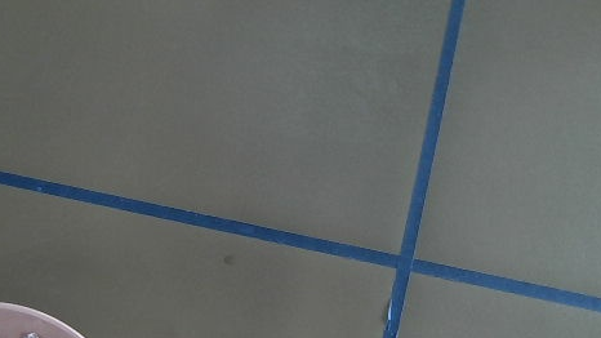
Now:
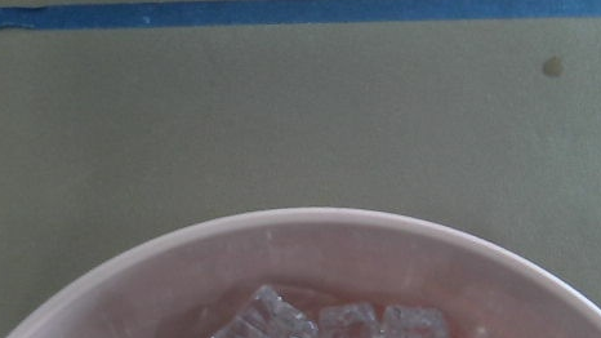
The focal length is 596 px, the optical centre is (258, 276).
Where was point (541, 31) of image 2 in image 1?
[228, 240]
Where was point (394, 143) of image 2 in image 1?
[141, 279]
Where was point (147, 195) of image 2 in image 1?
[15, 275]
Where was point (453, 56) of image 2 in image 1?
[181, 242]
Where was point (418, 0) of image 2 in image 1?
[172, 210]
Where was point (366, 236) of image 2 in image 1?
[46, 323]
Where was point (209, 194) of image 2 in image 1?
[44, 282]
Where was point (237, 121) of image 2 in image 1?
[68, 249]
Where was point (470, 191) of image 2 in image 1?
[171, 312]
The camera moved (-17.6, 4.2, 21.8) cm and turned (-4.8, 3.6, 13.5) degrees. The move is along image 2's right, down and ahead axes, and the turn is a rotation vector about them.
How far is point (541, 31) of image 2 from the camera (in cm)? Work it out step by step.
Same point in image 1: (228, 240)
Lens distortion: small
Corrected for the turn = (228, 240) rotated by (4.8, -3.6, -13.5) degrees = (177, 202)
Parallax in x = 177 - 541 = -364 px
Pixels from centre = 177 - 258 = -81 px
Depth = (focal length · move right - pixels from centre · move ahead) / parallax = (596 · (-17.6) - (-81) · 21.8) / (-364) = (-10489.6 - (-1765.8)) / (-364) = -8723.8 / (-364) = 24.0 cm
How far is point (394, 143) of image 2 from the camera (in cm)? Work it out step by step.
Same point in image 1: (141, 279)
Lens distortion: small
Corrected for the turn = (141, 279) rotated by (4.8, -3.6, -13.5) degrees = (100, 261)
Parallax in x = 100 - 394 = -294 px
Pixels from centre = 100 - 258 = -158 px
Depth = (focal length · move right - pixels from centre · move ahead) / parallax = (596 · (-17.6) - (-158) · 21.8) / (-294) = (-10489.6 - (-3444.4)) / (-294) = -7045.2 / (-294) = 24.0 cm
